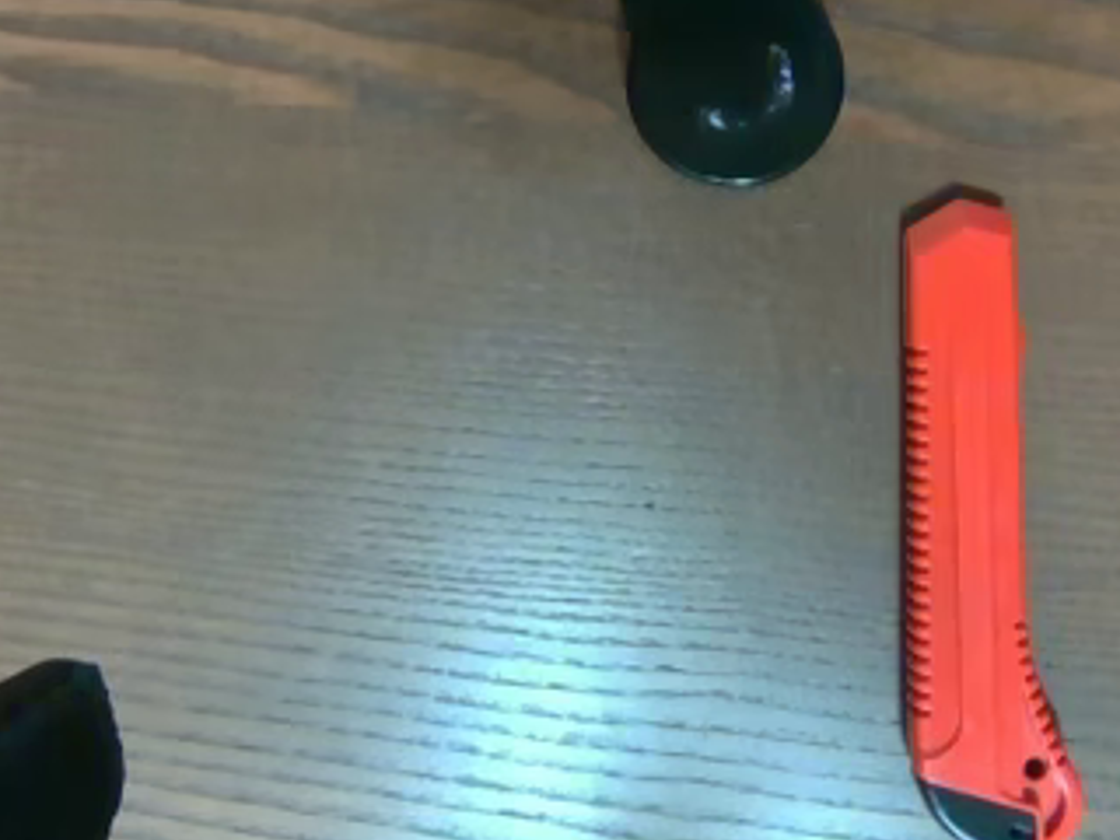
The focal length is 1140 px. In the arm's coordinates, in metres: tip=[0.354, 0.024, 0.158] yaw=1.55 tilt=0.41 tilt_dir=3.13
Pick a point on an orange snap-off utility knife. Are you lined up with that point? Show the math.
Orange snap-off utility knife: pixel (995, 768)
Going straight down, the gripper lands at: (632, 436)
Error right in the image ≈ 0.082 m
Error up in the image ≈ -0.071 m
Image right, in the arm's axes = (cos(yaw), sin(yaw)) = (cos(1.55), sin(1.55)) = (0.021, 1.000)
Image up, in the arm's axes = (-sin(yaw), cos(yaw)) = (-1.000, 0.021)
Move = error right * image right + error up * image up = 0.082 * (0.021, 1.000) + (-0.071) * (-1.000, 0.021) = (0.073, 0.081) m
New position = tip + move = (0.354, 0.024) + (0.073, 0.081) = (0.427, 0.105) m
Distance to move = sqrt(0.073^2 + 0.081^2) = 0.109 m
Lined up (within 0.02 m)? 0.109 >= 0.02, so no
